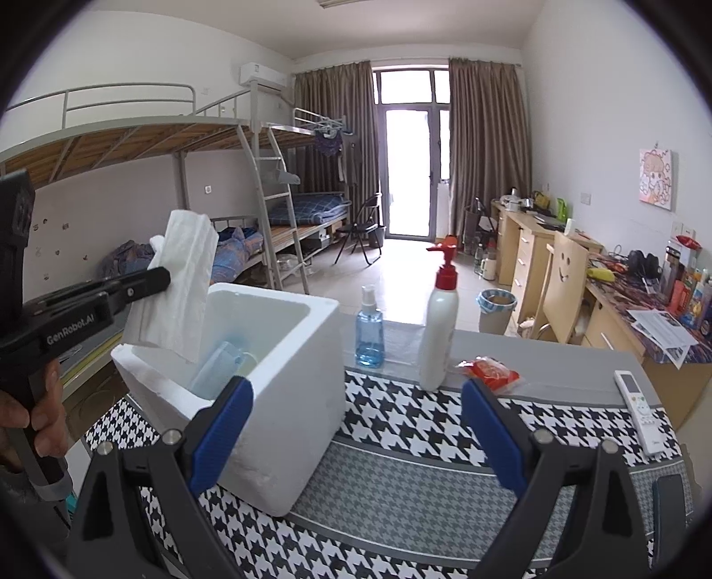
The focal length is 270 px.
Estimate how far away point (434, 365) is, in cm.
34.5
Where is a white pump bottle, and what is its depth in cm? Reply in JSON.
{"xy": [438, 329], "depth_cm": 32.1}
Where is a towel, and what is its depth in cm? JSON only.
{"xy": [182, 276], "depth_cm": 17.4}
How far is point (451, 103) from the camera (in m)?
2.708
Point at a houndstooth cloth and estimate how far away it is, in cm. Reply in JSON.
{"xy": [400, 427], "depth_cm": 31.1}
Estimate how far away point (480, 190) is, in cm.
313.9
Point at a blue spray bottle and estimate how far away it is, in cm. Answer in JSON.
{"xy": [369, 329], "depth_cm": 39.5}
